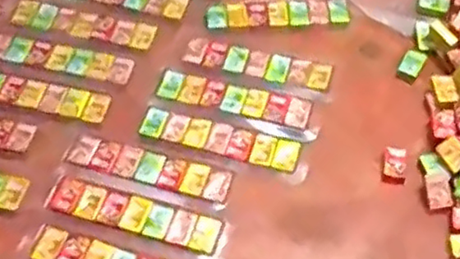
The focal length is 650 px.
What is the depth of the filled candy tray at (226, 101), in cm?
49.7
